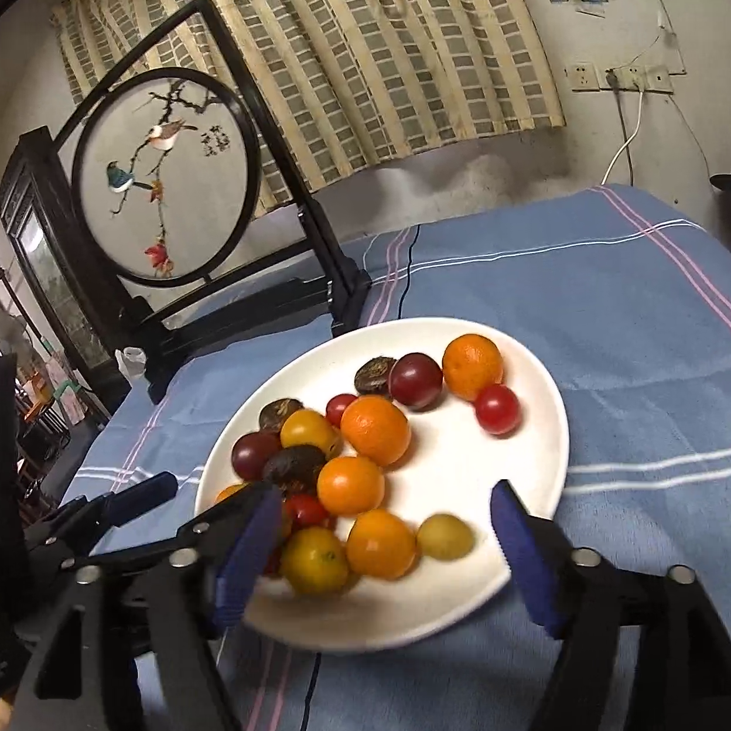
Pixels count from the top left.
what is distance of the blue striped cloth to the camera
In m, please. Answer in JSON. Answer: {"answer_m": 0.164}
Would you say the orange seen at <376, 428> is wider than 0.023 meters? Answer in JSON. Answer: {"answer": true}
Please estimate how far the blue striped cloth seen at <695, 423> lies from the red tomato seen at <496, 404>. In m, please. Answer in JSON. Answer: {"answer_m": 0.136}
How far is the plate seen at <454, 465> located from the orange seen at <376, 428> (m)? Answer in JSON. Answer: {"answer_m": 0.054}
